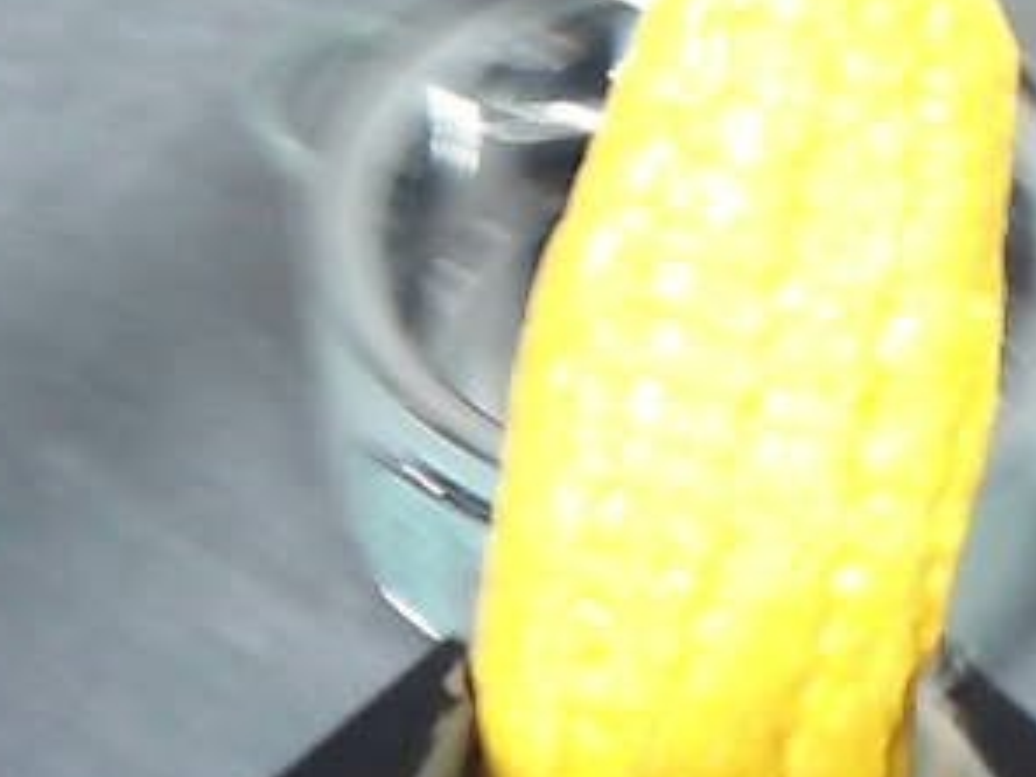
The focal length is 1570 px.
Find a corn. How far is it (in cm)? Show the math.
Location: (754, 393)
Opposite edges: (498, 499), (951, 568)
Size in the image = √((951 − 498)² + (568 − 499)²) = 458 px
True size ≈ 3.3 cm
Distance = focal length × true size / size in the image = 1570 × 3.3 / 458 = 11.3 cm
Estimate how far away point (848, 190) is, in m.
0.109
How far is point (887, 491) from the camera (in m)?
0.110
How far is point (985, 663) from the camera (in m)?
0.520
